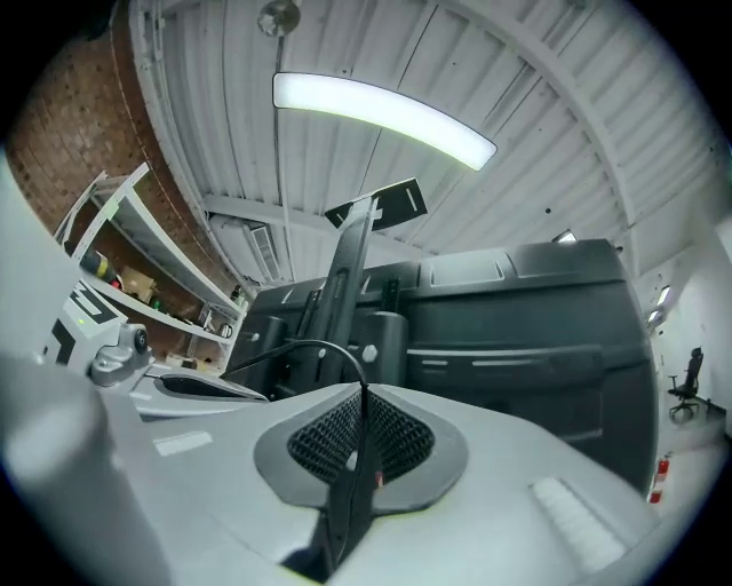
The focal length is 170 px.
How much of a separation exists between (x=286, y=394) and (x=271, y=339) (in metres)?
0.09

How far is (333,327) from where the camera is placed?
0.24 meters

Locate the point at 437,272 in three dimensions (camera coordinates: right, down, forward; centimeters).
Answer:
(14.3, -4.8, 33.4)

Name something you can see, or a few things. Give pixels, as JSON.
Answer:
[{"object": "cable", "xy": [297, 343]}]

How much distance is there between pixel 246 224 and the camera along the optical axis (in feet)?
5.39

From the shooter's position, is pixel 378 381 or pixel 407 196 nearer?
pixel 378 381

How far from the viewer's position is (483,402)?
0.413ft

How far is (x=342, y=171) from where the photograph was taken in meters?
1.26

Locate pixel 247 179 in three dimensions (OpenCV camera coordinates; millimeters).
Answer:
(-1204, -1191, 1344)

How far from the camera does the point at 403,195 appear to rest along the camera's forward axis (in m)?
0.36

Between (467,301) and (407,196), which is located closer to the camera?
(467,301)

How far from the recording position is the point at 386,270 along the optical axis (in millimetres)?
408

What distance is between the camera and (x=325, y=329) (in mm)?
251

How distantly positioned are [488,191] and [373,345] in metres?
1.74

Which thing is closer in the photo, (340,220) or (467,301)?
(467,301)

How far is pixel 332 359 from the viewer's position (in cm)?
22.0

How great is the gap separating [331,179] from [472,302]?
1593 mm

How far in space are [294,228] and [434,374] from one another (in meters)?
1.92
